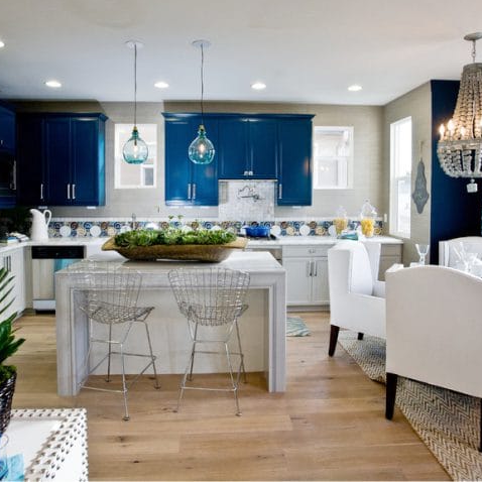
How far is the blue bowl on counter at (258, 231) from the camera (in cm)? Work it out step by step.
Edges: (244, 231), (270, 231)
Real size ≈ 33.1 cm
Size in the image = 270 - 244 = 26 px
Focal length ≈ 410 px
Distance = focal length * real size / size in the image = 410 * 33.1 / 26 = 522.0 cm
